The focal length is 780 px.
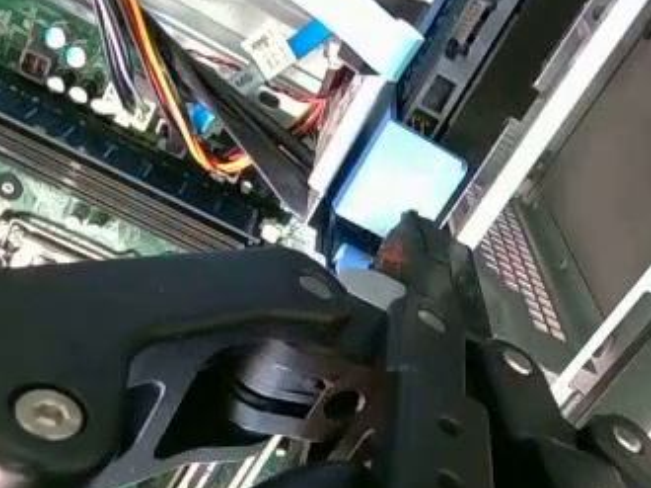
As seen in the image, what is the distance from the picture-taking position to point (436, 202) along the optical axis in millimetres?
189

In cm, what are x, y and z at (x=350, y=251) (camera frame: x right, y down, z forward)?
(0.6, 0.2, 19.4)

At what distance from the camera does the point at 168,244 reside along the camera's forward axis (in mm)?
358

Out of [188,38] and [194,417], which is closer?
[194,417]

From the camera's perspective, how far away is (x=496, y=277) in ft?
0.82

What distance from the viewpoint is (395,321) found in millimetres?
116

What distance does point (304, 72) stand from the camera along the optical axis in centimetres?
28.9

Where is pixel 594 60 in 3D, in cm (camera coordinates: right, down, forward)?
(6.0, -4.1, 17.6)

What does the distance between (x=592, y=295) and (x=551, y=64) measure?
98mm

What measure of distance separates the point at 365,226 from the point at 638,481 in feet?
0.34

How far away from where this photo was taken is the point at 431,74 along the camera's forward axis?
182mm

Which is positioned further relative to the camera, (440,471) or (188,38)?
(188,38)

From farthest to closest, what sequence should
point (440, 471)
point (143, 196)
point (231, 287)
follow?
point (143, 196) > point (231, 287) > point (440, 471)

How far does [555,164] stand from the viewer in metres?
0.34

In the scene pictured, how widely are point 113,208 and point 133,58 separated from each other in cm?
8.9

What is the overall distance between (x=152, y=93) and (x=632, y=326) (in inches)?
6.98

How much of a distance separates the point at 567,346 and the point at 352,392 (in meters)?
0.13

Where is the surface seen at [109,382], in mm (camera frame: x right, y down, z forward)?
(-21, 14, 78)

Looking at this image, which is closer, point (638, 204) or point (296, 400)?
point (296, 400)

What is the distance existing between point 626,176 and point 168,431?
20.7 centimetres

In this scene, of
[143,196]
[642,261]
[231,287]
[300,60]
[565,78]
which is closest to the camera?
[231,287]

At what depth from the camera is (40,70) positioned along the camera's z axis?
0.32 m

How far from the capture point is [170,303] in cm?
9.5
